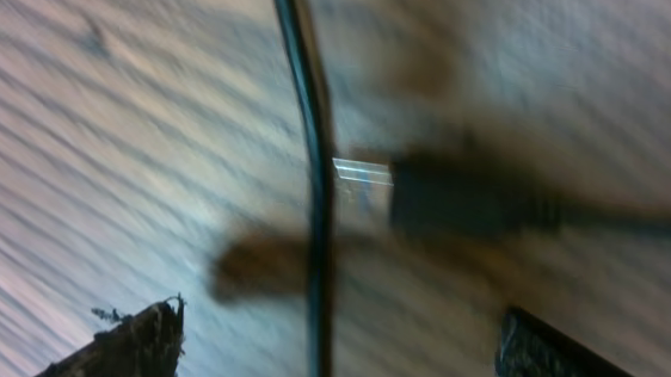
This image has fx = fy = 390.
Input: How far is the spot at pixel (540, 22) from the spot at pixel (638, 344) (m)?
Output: 0.079 m
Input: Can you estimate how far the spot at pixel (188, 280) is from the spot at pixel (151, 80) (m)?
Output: 0.054 m
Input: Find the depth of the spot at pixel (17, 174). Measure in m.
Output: 0.111 m
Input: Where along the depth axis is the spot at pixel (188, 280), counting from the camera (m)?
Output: 0.109 m
